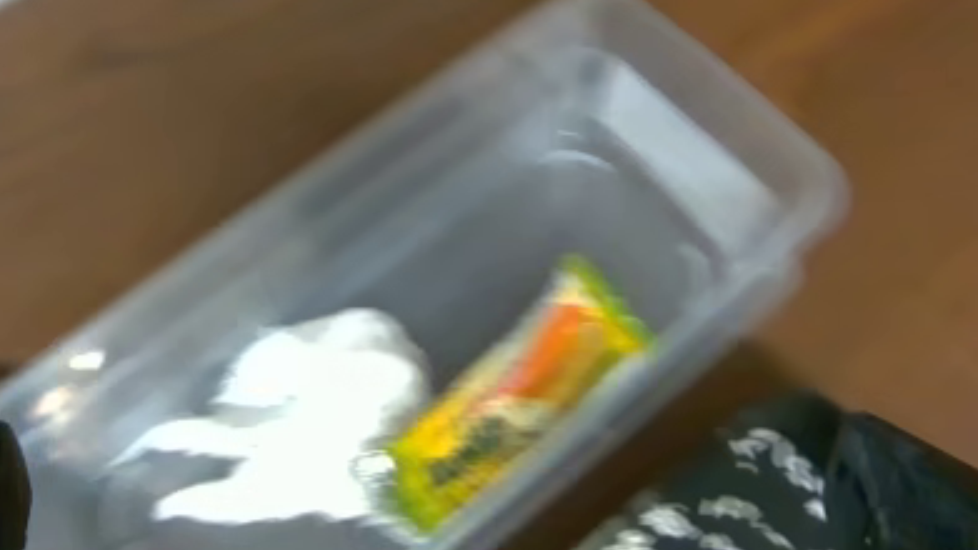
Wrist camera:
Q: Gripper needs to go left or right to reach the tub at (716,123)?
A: Right
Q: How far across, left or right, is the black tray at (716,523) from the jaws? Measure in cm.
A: Right: 12.4 centimetres
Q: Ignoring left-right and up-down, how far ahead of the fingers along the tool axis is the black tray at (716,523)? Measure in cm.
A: Approximately 17.3 centimetres
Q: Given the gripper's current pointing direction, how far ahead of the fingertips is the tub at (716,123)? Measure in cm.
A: Approximately 23.7 centimetres
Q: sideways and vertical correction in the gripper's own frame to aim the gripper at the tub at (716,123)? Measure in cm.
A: Right: 12.1 centimetres and down: 3.8 centimetres
